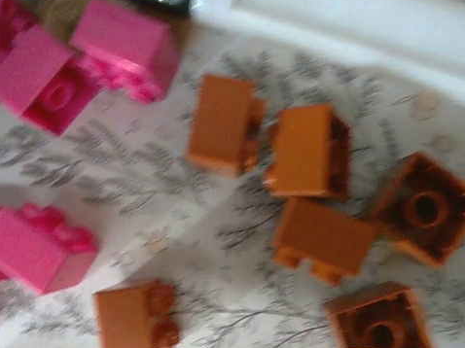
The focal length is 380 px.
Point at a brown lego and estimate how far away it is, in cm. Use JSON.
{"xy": [426, 207], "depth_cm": 14.2}
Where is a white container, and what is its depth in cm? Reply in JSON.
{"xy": [450, 44], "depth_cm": 12.5}
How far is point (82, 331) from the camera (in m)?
0.169
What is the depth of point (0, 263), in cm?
14.0
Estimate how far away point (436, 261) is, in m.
0.137
